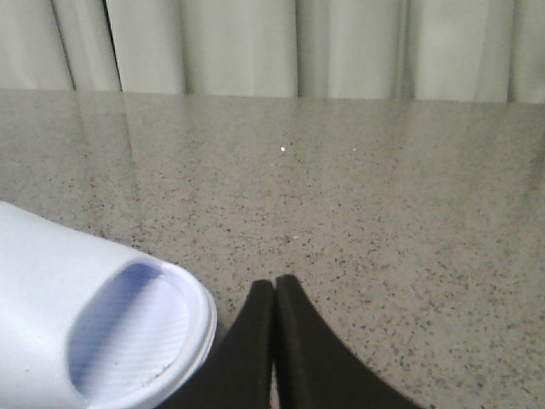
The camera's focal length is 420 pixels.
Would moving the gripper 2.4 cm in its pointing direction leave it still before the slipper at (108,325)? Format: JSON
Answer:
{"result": true}
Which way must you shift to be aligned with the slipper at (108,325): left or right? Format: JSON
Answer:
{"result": "left"}
